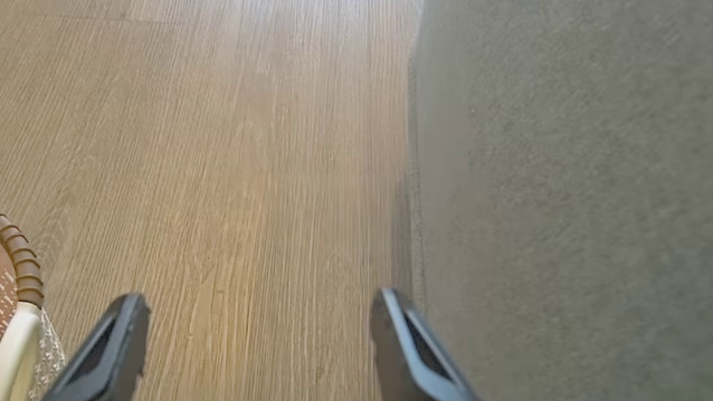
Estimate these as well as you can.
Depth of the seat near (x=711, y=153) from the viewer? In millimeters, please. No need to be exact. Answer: 117 millimetres
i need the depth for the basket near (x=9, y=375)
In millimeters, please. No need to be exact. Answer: 195 millimetres
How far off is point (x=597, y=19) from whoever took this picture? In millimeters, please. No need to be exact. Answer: 164 millimetres
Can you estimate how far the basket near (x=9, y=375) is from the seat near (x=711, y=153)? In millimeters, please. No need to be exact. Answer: 229 millimetres
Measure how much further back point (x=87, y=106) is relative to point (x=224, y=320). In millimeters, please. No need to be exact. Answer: 99 millimetres
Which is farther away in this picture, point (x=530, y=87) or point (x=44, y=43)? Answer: Point (x=44, y=43)
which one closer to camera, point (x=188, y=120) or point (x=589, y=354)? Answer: Point (x=589, y=354)
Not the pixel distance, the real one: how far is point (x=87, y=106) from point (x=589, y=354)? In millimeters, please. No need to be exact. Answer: 481 millimetres
